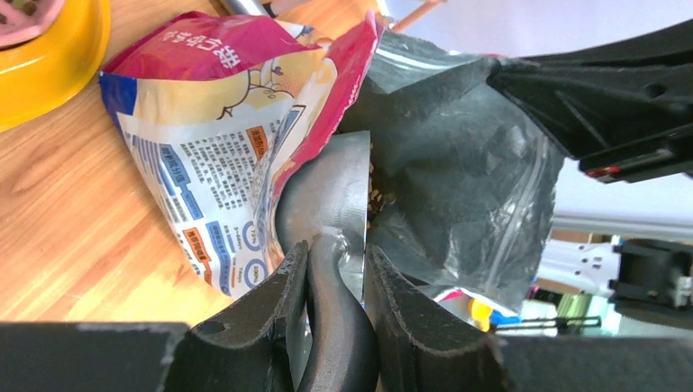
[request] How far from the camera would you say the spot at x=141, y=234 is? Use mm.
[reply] 366 mm.
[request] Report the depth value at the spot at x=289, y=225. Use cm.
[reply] 16.3 cm.
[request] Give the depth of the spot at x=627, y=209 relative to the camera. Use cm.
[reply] 76.1 cm.
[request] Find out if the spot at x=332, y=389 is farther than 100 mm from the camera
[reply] No.
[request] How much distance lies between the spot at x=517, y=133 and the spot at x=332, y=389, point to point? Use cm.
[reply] 24.5 cm.
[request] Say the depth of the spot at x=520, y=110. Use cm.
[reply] 25.9 cm.
